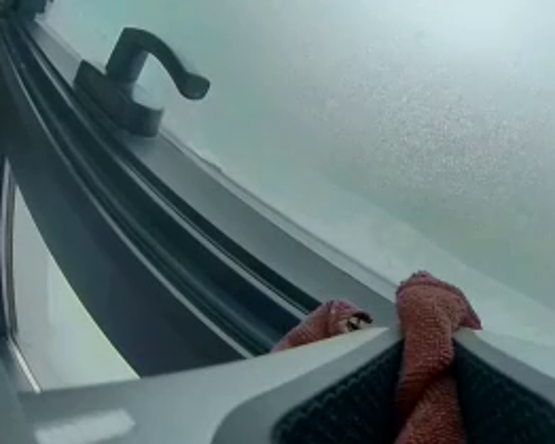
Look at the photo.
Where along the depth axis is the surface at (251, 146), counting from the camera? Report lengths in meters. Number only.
0.211
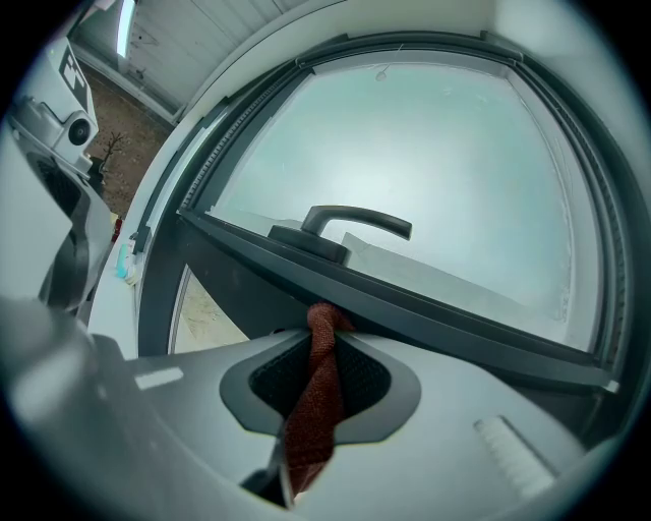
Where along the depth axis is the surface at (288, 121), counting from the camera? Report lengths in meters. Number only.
0.367
